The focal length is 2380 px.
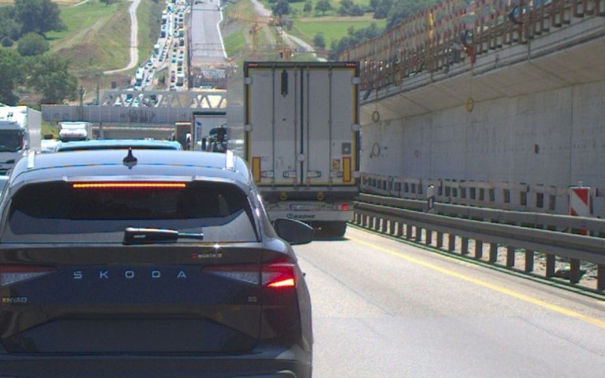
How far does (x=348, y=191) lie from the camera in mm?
53492

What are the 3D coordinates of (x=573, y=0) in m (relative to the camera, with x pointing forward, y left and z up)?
(49.18, -5.53, 3.83)

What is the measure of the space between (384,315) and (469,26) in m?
43.7

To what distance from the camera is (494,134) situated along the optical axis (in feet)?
239

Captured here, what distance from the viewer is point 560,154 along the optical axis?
58.3 meters

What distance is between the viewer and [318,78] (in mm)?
53351

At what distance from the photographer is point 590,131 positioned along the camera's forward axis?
54.1 meters

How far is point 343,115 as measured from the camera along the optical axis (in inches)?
2102

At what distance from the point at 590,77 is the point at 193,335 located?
141 ft

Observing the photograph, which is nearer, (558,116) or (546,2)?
(546,2)

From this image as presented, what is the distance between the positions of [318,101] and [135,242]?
42466mm

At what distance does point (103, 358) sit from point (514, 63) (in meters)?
49.3

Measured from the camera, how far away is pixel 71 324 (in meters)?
10.9

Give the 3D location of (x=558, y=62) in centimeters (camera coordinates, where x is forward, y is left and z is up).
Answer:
(5353, -569, 280)

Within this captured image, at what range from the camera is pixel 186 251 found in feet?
36.2

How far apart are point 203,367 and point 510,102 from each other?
193 ft

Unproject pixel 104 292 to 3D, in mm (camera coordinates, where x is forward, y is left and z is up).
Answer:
(10977, 913, -474)

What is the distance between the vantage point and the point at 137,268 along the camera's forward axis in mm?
10932

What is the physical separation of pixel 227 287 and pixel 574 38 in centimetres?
3999
